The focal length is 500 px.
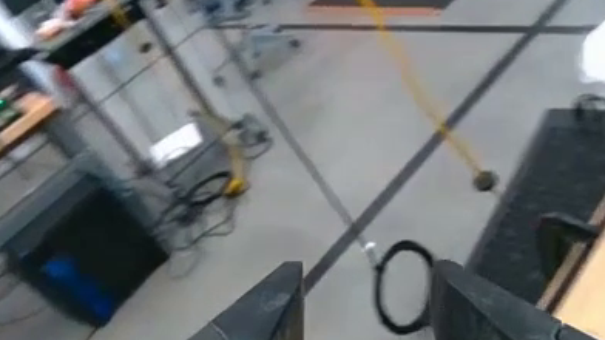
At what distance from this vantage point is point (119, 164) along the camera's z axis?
9.348 ft

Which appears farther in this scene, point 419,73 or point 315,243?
point 419,73

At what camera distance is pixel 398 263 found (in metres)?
1.688

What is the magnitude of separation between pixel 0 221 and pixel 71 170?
34.5 centimetres

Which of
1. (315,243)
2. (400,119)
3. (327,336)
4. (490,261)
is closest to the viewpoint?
(490,261)

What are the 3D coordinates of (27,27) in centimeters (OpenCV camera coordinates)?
(-126.9, -65.6, 241.0)

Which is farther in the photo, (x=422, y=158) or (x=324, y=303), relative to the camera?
(x=422, y=158)

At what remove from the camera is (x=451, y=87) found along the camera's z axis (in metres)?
2.417

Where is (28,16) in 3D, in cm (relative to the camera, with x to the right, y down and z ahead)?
(-124.4, -69.7, 237.8)

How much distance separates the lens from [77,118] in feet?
9.030

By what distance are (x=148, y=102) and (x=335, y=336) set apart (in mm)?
2399

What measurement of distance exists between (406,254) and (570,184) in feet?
2.650

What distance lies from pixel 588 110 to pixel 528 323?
117.7cm

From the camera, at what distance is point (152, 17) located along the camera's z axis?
2.536 meters

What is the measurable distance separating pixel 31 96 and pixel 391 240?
169.0cm

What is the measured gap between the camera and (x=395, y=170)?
7.022 ft

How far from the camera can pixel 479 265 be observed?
917mm

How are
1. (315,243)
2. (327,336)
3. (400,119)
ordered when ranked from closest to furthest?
(327,336), (315,243), (400,119)

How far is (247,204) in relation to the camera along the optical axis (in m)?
2.431

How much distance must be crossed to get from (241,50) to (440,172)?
7.334ft

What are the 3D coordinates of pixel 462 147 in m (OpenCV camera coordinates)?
(0.668, -0.092, 2.058)

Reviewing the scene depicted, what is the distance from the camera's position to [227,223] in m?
2.383

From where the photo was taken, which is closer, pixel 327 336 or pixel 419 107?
pixel 327 336
